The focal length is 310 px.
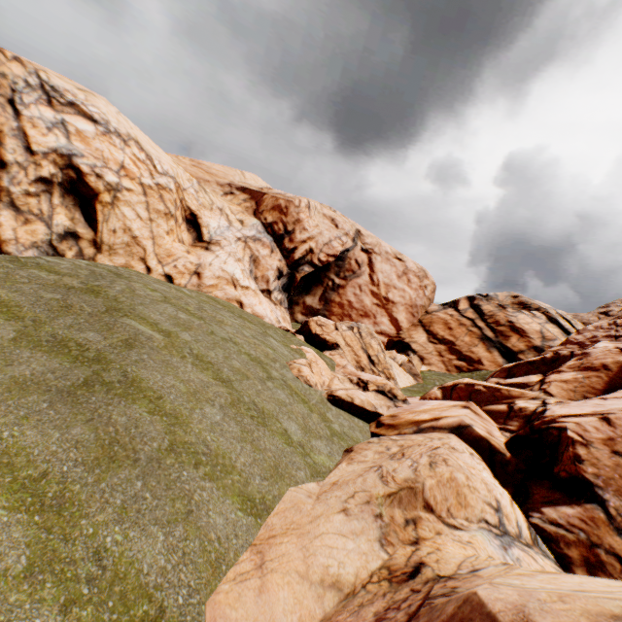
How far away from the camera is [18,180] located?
1539 cm

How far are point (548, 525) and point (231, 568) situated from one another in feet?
27.4

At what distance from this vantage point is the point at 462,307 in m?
41.3

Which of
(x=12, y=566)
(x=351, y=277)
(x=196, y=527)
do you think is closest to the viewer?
(x=12, y=566)

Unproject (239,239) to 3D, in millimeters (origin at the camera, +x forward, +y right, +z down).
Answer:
(30609, -7031, -7031)

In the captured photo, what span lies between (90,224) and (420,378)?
1142 inches

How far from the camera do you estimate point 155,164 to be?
74.0 feet

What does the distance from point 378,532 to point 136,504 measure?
5225 millimetres

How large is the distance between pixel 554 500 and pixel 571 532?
1037 millimetres

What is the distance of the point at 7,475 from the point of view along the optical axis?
5840 mm

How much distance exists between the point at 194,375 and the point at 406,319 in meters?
33.9

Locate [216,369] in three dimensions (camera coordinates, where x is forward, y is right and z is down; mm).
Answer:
(11969, -3647, 2263)

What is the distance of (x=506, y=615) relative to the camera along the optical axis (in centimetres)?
227

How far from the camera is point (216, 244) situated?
27891 mm

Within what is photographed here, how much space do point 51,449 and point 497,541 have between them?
9939mm

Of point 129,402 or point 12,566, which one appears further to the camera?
point 129,402

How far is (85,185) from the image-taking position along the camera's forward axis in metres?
18.0

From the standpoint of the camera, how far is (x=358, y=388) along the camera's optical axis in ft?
59.1

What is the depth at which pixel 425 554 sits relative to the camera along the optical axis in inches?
242

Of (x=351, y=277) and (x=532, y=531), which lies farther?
(x=351, y=277)

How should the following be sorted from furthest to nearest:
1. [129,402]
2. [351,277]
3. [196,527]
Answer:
[351,277]
[129,402]
[196,527]

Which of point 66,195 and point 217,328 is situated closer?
point 217,328

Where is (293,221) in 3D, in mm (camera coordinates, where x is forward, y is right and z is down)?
(34031, -1861, -9837)
